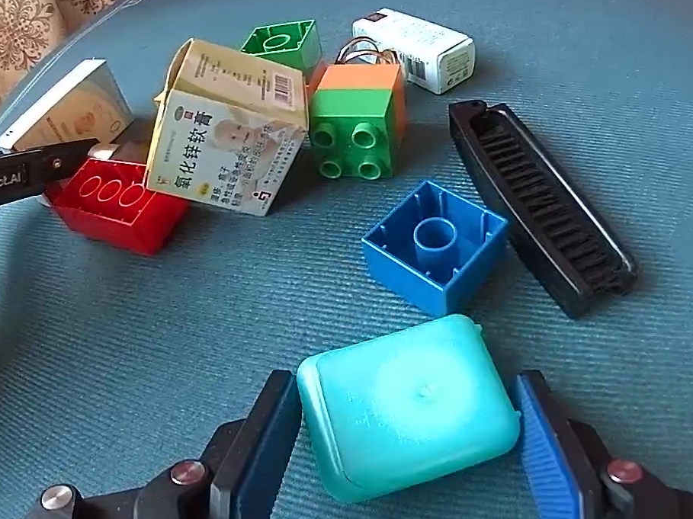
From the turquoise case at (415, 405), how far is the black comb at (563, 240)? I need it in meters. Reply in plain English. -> Taking depth into account, the turquoise case at (415, 405) and the black comb at (563, 240) are 0.071 m apart.
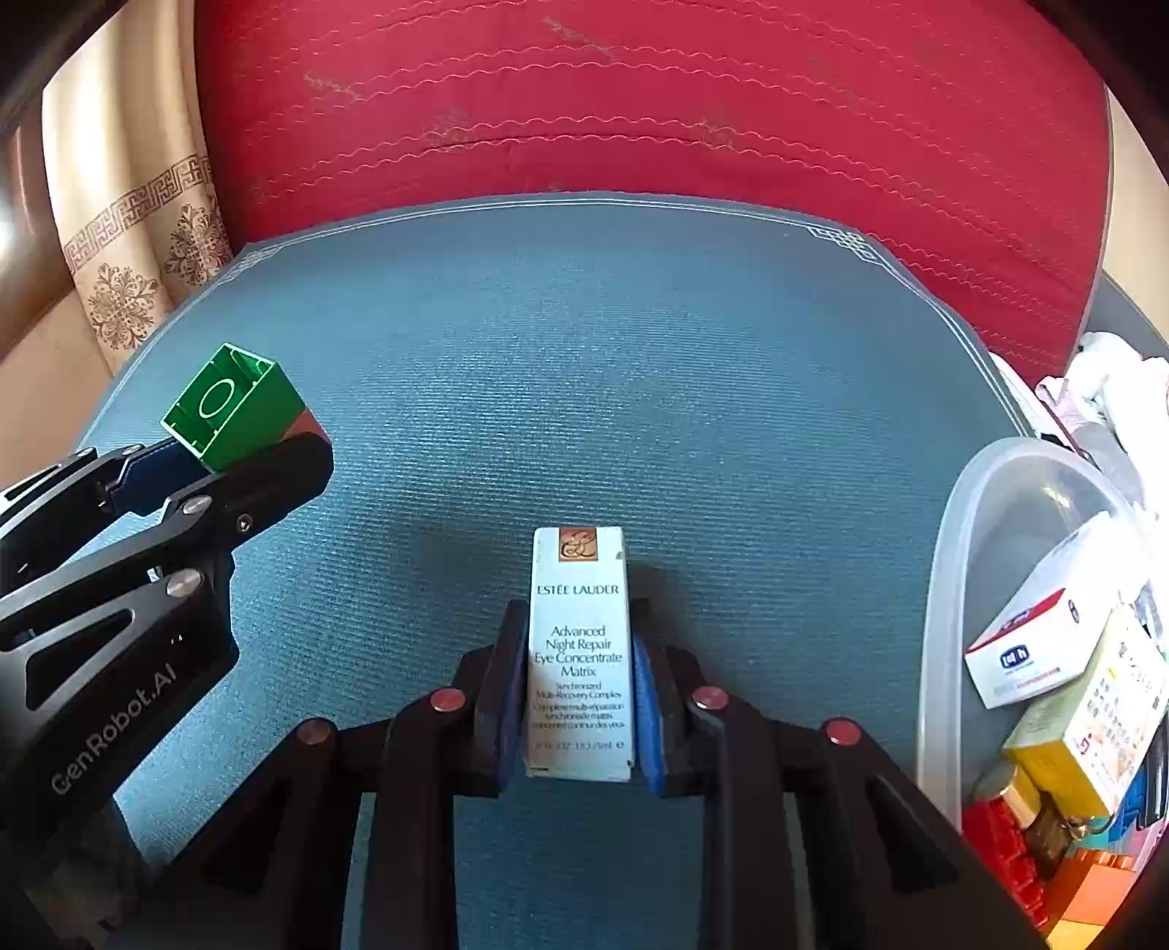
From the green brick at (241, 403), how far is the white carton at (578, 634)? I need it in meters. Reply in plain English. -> Taking depth into account, the green brick at (241, 403) and the white carton at (578, 634) are 0.100 m apart.
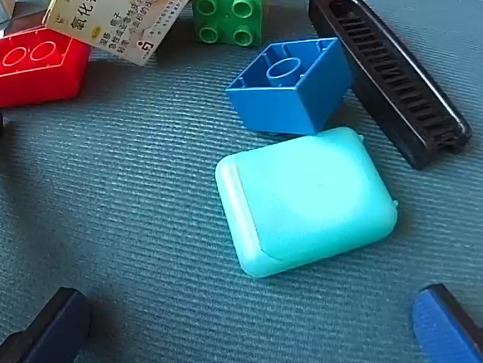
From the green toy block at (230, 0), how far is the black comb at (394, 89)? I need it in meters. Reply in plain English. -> Taking depth into account, the green toy block at (230, 0) and the black comb at (394, 89) are 0.076 m apart.
